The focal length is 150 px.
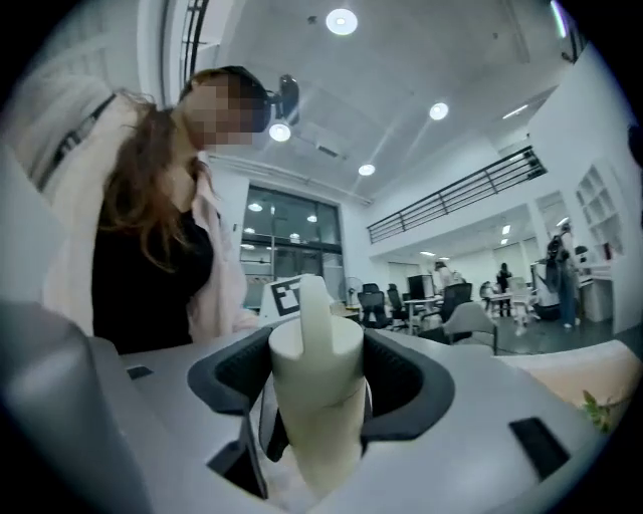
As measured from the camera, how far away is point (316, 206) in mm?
5789

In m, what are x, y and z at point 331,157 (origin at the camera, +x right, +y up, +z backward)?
(0.406, 3.284, -4.604)

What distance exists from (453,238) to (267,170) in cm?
644.5

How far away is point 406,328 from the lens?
305.0cm

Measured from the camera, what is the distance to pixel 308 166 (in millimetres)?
4945

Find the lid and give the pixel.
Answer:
(315, 345)

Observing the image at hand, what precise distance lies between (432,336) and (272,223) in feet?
16.16

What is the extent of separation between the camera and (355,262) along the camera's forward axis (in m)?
5.63

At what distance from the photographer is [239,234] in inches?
161.96

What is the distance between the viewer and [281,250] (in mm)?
4781

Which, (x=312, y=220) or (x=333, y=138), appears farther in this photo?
(x=312, y=220)

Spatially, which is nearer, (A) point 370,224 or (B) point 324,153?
(B) point 324,153

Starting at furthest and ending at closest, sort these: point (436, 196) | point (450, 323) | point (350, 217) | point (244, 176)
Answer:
point (350, 217), point (244, 176), point (436, 196), point (450, 323)

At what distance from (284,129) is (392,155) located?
3.61 meters

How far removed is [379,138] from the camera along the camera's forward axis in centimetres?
396.0

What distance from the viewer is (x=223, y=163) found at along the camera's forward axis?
4.13 m

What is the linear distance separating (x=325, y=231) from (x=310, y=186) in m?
1.79

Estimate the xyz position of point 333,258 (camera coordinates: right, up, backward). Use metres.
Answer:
(0.516, -0.152, -5.547)
